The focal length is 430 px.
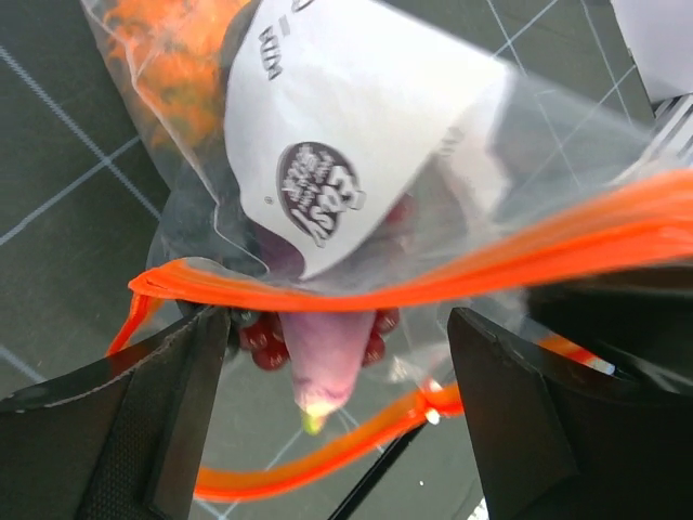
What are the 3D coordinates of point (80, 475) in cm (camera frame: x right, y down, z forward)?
(-4.1, 3.3, 6.5)

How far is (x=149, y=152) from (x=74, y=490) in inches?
8.72

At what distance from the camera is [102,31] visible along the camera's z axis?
0.233 metres

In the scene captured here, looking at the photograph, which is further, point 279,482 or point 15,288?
point 279,482

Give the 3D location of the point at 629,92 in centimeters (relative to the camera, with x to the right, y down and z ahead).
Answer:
(29.5, -17.7, 44.0)

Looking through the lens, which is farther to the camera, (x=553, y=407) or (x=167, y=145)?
(x=167, y=145)

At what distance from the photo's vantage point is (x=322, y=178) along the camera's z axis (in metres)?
0.122

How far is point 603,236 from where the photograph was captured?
0.240 ft

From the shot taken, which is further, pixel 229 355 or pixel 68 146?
pixel 229 355

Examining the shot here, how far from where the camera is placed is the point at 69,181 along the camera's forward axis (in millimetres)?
233

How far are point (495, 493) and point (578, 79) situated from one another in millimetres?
421

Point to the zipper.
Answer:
(433, 284)

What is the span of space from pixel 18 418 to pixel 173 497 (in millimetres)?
60

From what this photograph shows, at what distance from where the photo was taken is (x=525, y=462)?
87 mm

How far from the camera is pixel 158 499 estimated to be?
92 mm

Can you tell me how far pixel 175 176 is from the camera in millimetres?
255

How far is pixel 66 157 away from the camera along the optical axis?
231 mm

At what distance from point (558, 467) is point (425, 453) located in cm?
31.2
